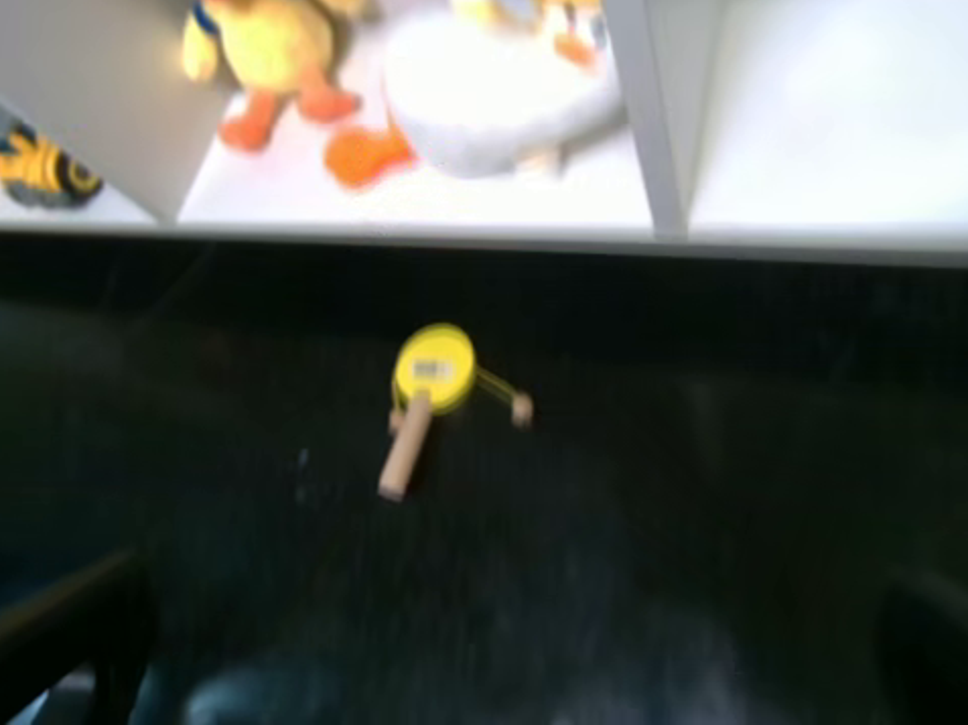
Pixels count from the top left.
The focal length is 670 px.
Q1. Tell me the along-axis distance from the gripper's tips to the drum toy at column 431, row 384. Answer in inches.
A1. Estimated 10.5 inches.

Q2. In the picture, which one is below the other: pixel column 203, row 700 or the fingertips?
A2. Pixel column 203, row 700 appears below the fingertips in the picture.

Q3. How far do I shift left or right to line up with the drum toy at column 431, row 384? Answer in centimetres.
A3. Approximately 3.0 centimetres to the left.

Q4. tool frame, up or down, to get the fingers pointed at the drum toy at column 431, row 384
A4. Go down.

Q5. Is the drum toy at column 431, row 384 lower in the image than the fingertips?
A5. No.

